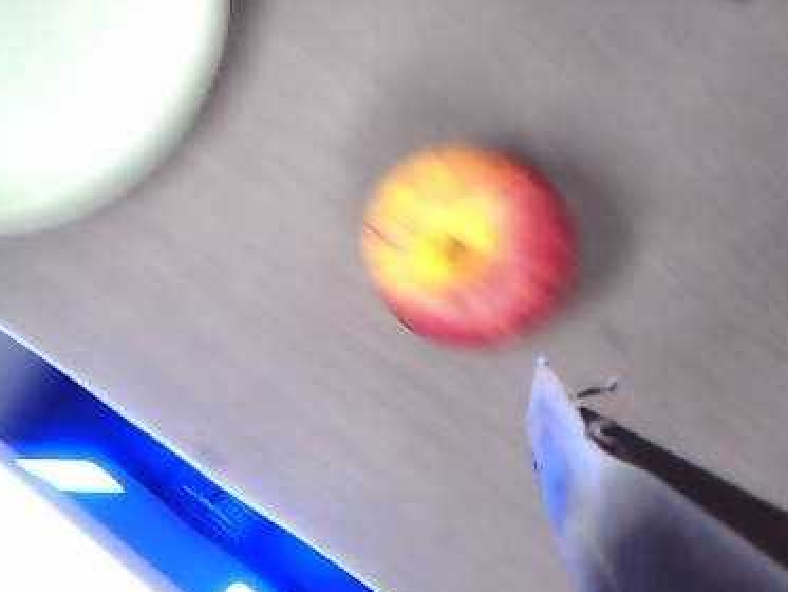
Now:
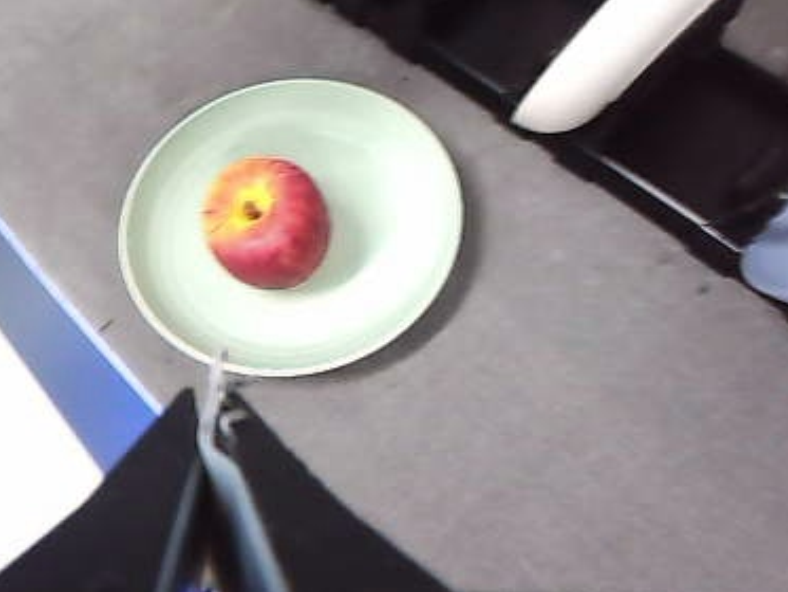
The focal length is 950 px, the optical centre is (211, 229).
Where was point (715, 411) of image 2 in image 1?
[565, 102]
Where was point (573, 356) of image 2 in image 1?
[387, 83]
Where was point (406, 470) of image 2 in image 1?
[222, 283]
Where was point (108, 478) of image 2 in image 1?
on the gripper
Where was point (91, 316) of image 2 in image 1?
out of view
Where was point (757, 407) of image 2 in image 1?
[615, 81]
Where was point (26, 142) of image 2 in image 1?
out of view
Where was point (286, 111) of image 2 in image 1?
out of view
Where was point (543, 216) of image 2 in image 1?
out of view
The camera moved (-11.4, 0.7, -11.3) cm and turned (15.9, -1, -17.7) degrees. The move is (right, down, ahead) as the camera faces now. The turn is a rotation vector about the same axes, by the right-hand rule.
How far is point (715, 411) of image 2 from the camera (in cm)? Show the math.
Same point in image 1: (565, 102)
Lens distortion: small
Without the rotation = (565, 102) rotated by (-15.9, 1, 17.7) degrees = (572, 483)
Shift in x = 572 - 715 = -143 px
Pixels from centre = 572 - 211 = 361 px
Depth = (focal length × move right - pixels from centre × move ahead) / shift = (950 × (-11.4) - 361 × (-11.3)) / (-143) = (-10830 - (-4079.3)) / (-143) = -6750.7 / (-143) = 47.2 cm
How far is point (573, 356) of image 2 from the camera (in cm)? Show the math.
Same point in image 1: (387, 83)
Lens distortion: small
Without the rotation = (387, 83) rotated by (-15.9, 1, 17.7) degrees = (400, 408)
Shift in x = 400 - 573 = -173 px
Pixels from centre = 400 - 211 = 189 px
Depth = (focal length × move right - pixels from centre × move ahead) / shift = (950 × (-11.4) - 189 × (-11.3)) / (-173) = (-10830 - (-2135.7)) / (-173) = -8694.3 / (-173) = 50.3 cm
